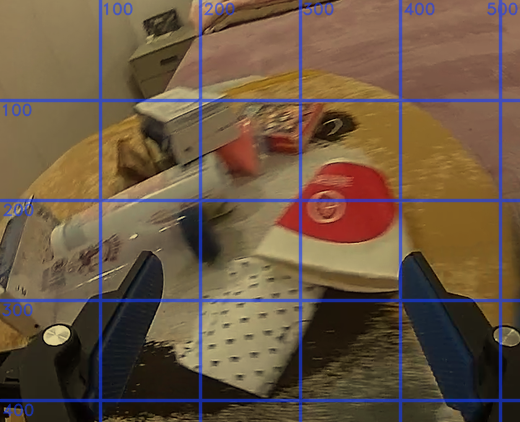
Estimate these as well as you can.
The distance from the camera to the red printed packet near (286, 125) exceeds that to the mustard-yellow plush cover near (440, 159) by seven centimetres.
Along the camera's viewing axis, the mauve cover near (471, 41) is seventy-eight centimetres out.
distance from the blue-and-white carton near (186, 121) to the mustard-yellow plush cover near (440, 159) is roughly nineteen centimetres
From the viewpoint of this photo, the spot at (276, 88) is forty-two centimetres away.
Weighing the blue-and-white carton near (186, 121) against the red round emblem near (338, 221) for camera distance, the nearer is the red round emblem.
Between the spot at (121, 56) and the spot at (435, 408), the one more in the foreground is the spot at (435, 408).
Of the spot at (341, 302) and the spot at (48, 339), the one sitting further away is the spot at (341, 302).
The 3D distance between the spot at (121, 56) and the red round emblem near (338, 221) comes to two hundred nineteen centimetres.
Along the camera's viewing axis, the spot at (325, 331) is twenty-one centimetres out.
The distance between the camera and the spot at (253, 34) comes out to one hundred twenty-eight centimetres.
